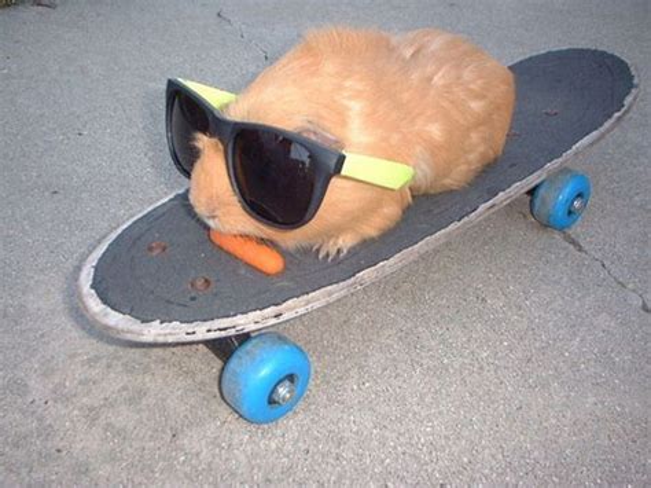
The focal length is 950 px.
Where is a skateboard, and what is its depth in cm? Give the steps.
Position in the image: (247, 301)
Edges: (111, 334), (635, 95)
Size in pixels = sqrt((635 - 111)**2 + (334 - 95)**2) = 576 px
Real size ~ 40.6 cm
Distance from the camera = focal length * real size / size in pixels = 950 * 40.6 / 576 = 67.0 cm
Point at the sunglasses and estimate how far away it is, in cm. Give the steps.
Position in the image: (265, 158)
Edges: (166, 117), (397, 189)
Size in pixels = sqrt((397 - 166)**2 + (189 - 117)**2) = 242 px
Real size ~ 15.5 cm
Distance from the camera = focal length * real size / size in pixels = 950 * 15.5 / 242 = 60.8 cm
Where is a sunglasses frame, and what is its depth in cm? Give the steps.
Position in the image: (316, 150)
Edges: (165, 109), (396, 189)
Size in pixels = sqrt((396 - 165)**2 + (189 - 109)**2) = 244 px
Real size ~ 15.7 cm
Distance from the camera = focal length * real size / size in pixels = 950 * 15.7 / 244 = 61.1 cm
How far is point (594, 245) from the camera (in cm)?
81.3
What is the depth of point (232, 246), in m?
0.669
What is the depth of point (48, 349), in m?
0.712
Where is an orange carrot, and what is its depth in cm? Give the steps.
Position in the image: (250, 252)
Edges: (210, 233), (283, 267)
Size in pixels = sqrt((283 - 210)**2 + (267 - 233)**2) = 81 px
Real size ~ 5.6 cm
Distance from the camera = focal length * real size / size in pixels = 950 * 5.6 / 81 = 65.7 cm
